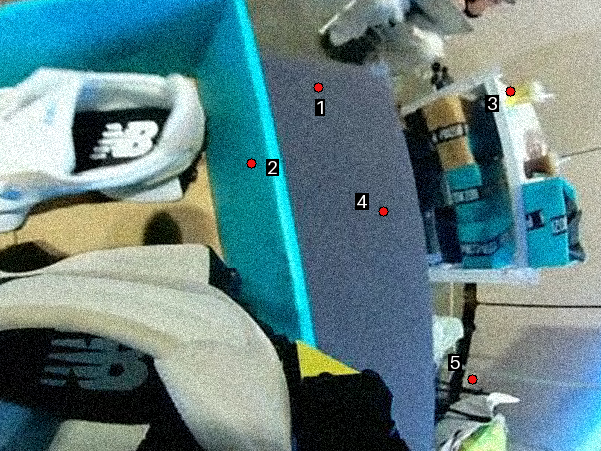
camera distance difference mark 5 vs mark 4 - 41.3 inches
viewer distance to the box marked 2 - 8.2 inches
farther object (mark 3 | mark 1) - mark 3
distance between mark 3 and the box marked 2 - 49.1 inches
